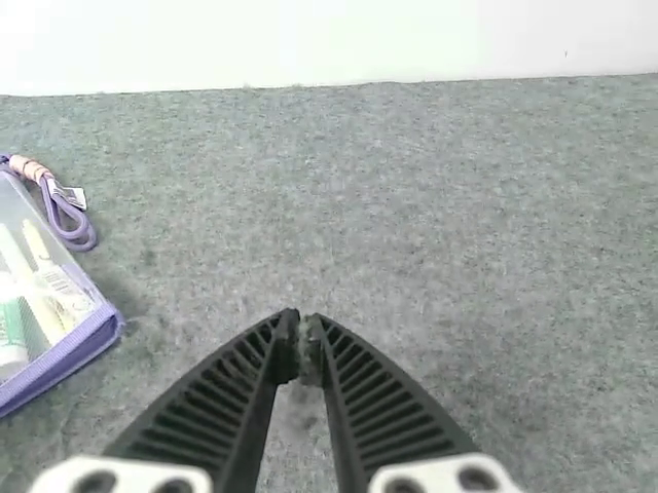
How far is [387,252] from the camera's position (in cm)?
37.6

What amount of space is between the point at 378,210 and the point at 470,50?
225 mm

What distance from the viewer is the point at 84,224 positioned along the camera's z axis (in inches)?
15.75

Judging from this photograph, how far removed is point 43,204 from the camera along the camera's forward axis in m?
0.426

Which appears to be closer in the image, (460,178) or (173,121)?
(460,178)

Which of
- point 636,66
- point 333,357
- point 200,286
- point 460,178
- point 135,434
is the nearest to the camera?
point 135,434

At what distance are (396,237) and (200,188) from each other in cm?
19.3

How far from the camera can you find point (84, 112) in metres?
0.539

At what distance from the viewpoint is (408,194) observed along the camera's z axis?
42.4 cm

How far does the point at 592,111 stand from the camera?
51.2 cm

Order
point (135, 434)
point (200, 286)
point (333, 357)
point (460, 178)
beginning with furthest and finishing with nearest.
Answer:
point (460, 178)
point (200, 286)
point (333, 357)
point (135, 434)

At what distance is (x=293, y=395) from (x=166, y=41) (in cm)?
37.6

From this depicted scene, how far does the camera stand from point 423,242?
38.2 centimetres

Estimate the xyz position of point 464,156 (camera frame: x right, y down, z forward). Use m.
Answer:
(0.125, -0.090, 0.461)

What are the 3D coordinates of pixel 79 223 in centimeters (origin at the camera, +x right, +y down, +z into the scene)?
(-22.5, -2.0, 40.4)

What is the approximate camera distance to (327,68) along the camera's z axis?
500mm

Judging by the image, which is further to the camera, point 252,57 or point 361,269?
point 252,57

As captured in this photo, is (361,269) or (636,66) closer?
(361,269)

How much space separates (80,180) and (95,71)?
12.1 cm

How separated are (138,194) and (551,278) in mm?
367

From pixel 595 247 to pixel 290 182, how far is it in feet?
0.879

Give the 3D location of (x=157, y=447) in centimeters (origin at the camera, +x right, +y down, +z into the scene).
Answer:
(-3.1, 3.4, 7.9)

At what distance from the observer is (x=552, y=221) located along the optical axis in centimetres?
39.4
